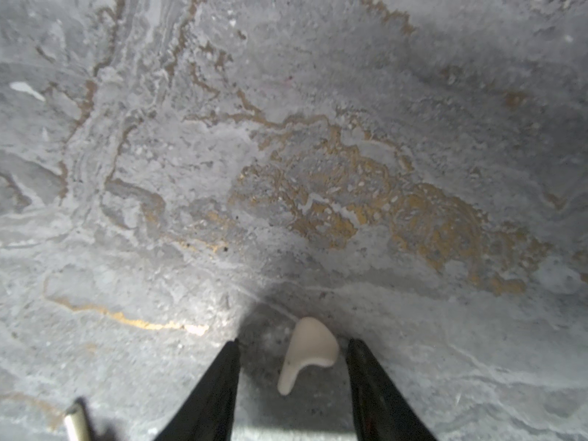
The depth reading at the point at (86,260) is 10.1cm.
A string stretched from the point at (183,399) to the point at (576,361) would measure 15.6cm.
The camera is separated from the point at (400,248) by 9.6cm.
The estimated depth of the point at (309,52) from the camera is 9.2cm.
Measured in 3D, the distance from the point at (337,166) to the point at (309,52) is 4.2cm.
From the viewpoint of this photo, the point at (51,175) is 9.9cm away.
